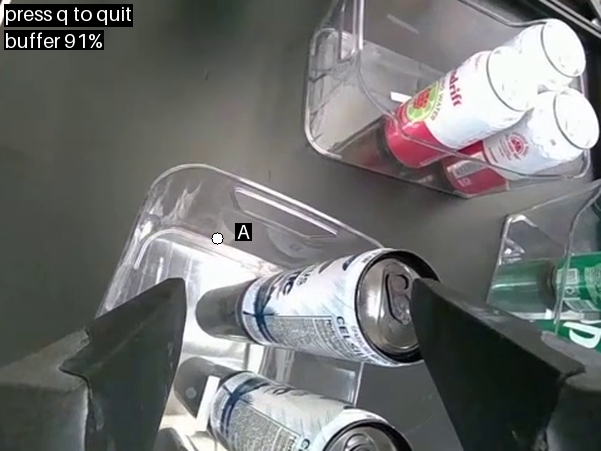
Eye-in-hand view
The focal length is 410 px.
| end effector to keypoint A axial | 21 cm |
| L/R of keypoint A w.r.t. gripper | Left |
